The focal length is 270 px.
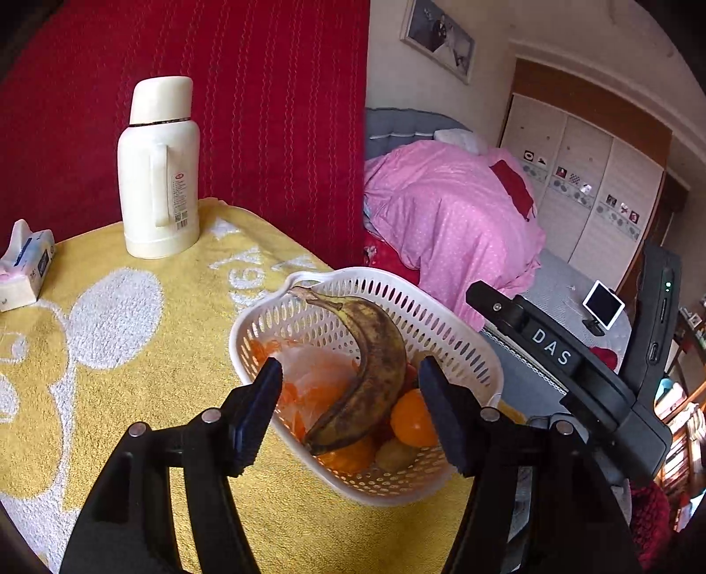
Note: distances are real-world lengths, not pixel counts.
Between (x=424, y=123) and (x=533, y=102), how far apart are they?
96.84 inches

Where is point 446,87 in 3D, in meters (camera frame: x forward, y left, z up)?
(1.726, -0.823, 1.737)

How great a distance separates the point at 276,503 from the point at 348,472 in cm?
5.4

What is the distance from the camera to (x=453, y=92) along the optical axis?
5.960 feet

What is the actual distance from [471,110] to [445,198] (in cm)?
204.6

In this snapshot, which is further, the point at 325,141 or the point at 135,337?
the point at 325,141

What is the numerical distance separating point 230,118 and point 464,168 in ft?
3.507

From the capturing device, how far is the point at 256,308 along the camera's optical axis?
177 millimetres

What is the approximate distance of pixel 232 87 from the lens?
0.644 meters

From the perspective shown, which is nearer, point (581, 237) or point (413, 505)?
point (413, 505)

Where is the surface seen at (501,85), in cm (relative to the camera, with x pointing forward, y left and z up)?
(228.0, -191.2, 258.6)

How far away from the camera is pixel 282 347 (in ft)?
0.586

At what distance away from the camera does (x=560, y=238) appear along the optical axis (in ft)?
8.659

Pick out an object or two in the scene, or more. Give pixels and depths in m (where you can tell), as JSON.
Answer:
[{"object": "white perforated basket", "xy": [446, 318], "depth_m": 0.218}, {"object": "cream thermos", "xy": [159, 168], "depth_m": 0.218}, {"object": "yellow towel", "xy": [133, 353], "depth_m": 0.186}, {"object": "tissue pack", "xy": [24, 270]}]

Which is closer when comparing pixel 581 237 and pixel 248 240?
pixel 248 240

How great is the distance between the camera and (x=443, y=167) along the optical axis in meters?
1.187

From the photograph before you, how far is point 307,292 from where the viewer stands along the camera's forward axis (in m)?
0.199

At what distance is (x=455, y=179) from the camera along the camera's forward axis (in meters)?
1.098
